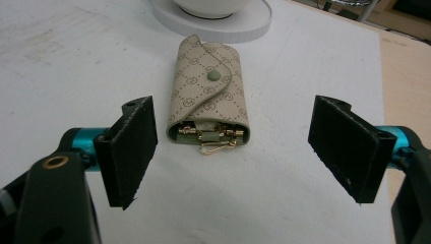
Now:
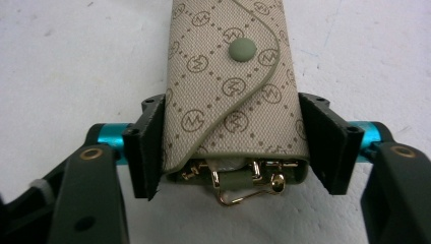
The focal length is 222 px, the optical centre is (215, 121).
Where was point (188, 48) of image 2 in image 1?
[187, 73]
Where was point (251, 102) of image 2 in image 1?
[217, 98]
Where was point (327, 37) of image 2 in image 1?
[266, 79]
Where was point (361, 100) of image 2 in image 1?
[282, 111]
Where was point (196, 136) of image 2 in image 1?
[190, 108]
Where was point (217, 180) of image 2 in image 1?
[199, 135]
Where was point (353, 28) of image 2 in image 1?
[280, 76]
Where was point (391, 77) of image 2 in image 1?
[300, 102]
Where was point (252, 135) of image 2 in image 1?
[217, 111]
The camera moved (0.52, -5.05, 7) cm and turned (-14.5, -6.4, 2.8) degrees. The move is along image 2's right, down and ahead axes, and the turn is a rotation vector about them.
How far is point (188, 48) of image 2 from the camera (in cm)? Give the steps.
Match in image 1: (187, 73)
Lens distortion: small
Corrected for the turn = (187, 73) rotated by (14.5, 6.4, -2.8) degrees = (207, 11)
Shift in y = 11 - 48 = -37 px
Pixels from centre = 11 - 121 = -110 px
Depth = (focal length * move down - pixels from centre * move ahead) / shift = (222 * (-5.05) - (-110) * 7) / (-37) = (-1121.1 - (-770)) / (-37) = -351.1 / (-37) = 9.5 cm
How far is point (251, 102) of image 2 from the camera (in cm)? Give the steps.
Match in image 1: (217, 98)
Lens distortion: small
Corrected for the turn = (217, 98) rotated by (14.5, 6.4, -2.8) degrees = (240, 37)
Shift in y = 37 - 102 = -65 px
Pixels from centre = 37 - 121 = -84 px
Depth = (focal length * move down - pixels from centre * move ahead) / shift = (222 * (-5.05) - (-84) * 7) / (-65) = (-1121.1 - (-588)) / (-65) = -533.1 / (-65) = 8.2 cm
